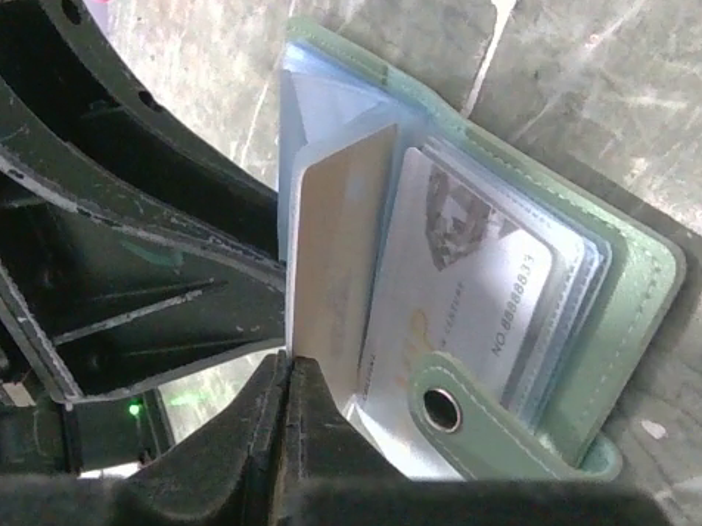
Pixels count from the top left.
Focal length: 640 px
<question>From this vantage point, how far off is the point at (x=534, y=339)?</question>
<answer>Close to 137 mm.</answer>
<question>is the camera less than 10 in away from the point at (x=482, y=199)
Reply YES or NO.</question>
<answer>YES</answer>
